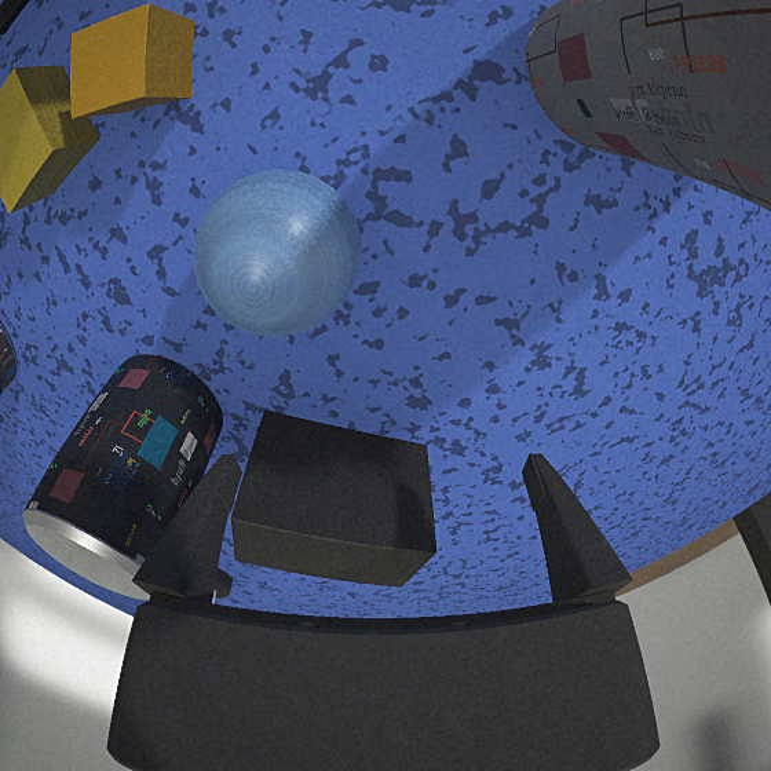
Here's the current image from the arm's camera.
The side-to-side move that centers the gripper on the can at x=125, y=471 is 10.3 centimetres left.
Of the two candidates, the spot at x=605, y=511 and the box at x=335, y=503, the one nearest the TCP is the box at x=335, y=503.
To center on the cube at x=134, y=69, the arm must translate left.
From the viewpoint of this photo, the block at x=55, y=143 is 7.9 centimetres away.
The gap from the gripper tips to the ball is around 7.9 centimetres.
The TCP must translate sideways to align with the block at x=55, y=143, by 12.3 centimetres left.
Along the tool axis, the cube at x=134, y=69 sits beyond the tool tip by 3.1 centimetres.
